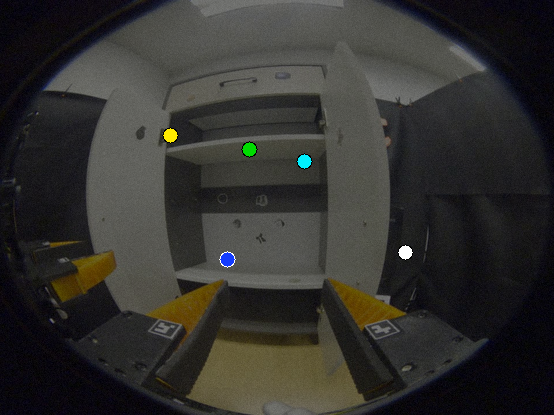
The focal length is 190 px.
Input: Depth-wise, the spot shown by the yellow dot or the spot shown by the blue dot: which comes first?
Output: The spot shown by the yellow dot
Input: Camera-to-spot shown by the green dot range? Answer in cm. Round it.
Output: 52 cm
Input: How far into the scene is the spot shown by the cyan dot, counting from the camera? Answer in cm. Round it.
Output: 72 cm
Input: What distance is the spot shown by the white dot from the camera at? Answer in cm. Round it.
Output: 92 cm
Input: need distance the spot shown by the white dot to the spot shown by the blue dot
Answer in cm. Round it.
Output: 104 cm
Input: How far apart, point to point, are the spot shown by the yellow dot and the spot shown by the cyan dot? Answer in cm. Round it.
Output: 51 cm
